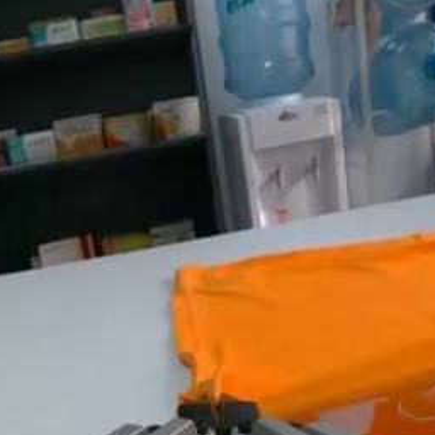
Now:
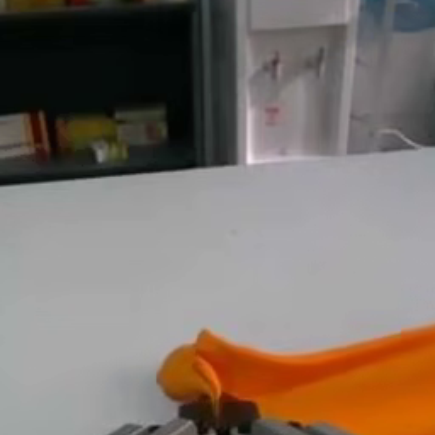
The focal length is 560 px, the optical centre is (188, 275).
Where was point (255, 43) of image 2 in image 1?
[259, 159]
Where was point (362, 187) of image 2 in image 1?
[307, 234]
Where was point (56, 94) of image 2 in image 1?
[100, 218]
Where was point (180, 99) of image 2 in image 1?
[205, 212]
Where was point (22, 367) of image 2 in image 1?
[98, 333]
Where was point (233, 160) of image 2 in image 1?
hidden
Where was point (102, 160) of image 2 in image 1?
hidden
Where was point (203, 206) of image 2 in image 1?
[202, 256]
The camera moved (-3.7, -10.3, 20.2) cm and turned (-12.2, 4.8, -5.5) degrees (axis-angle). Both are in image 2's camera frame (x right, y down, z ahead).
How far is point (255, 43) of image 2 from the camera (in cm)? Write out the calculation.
In image 1: (259, 159)
Lens distortion: small
Corrected for the turn = (259, 159) rotated by (12.2, -4.8, 5.5) degrees = (232, 34)
Shift in x = 232 - 255 = -23 px
Pixels from centre = 232 - 188 = 44 px
Depth = (focal length × move right - pixels from centre × move ahead) / shift = (560 × (-3.7) - 44 × 20.2) / (-23) = (-2072 - 888.8) / (-23) = -2960.8 / (-23) = 128.7 cm
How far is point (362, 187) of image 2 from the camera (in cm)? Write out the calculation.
In image 1: (307, 234)
Lens distortion: small
Corrected for the turn = (307, 234) rotated by (12.2, -4.8, 5.5) degrees = (271, 122)
Shift in x = 271 - 362 = -91 px
Pixels from centre = 271 - 188 = 83 px
Depth = (focal length × move right - pixels from centre × move ahead) / shift = (560 × (-3.7) - 83 × 20.2) / (-91) = (-2072 - 1676.6) / (-91) = -3748.6 / (-91) = 41.2 cm
